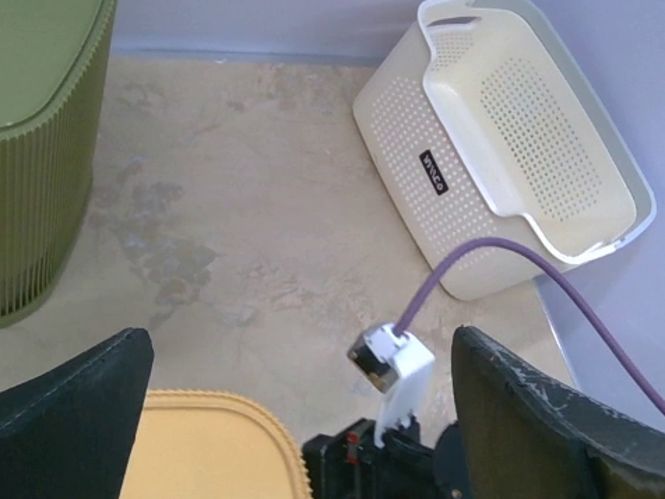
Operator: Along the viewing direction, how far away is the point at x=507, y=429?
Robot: 104 mm
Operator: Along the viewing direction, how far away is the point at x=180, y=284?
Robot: 654 mm
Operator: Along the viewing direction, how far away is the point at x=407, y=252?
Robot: 822 mm
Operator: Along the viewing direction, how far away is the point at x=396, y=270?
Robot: 802 mm
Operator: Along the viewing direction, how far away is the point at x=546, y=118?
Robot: 888 mm
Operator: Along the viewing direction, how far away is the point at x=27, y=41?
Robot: 345 mm
